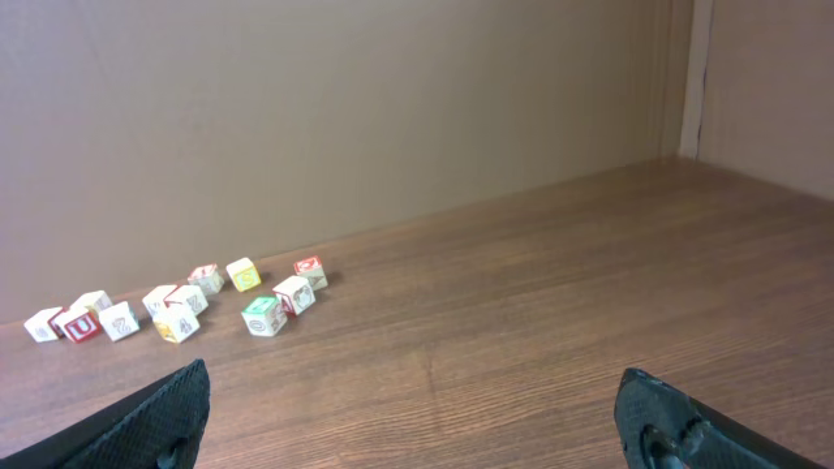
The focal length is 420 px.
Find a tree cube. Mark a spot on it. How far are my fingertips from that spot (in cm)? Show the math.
Where the fingertips would meet: at (412, 388), depth ≈ 9.5 cm
Tree cube: at (265, 318), depth ≈ 42.9 cm
Forward = object depth - fingertip depth = 42.9 - 9.5 = 33.4 cm
Right of the fingertips ≈ -15.0 cm
Down from the fingertips ≈ 5.2 cm
Distance = sqrt(forward^2 + right^2 + down^2) = sqrt(33.4^2 + (-15.0)^2 + 5.2^2) = 37.0 cm
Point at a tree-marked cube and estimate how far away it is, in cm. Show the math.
Pixel: (117, 318)
Opposite edges: (111, 306), (126, 337)
Span in the image = sqrt((126 - 111)^2 + (337 - 306)^2) = 34 px
Real span ≈ 4.0 cm
Distance = focal length * real span / span in the image = 420 * 4.0 / 34 = 49.4 cm
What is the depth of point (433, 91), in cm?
56.4
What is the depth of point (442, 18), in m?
0.529
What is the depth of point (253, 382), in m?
0.380
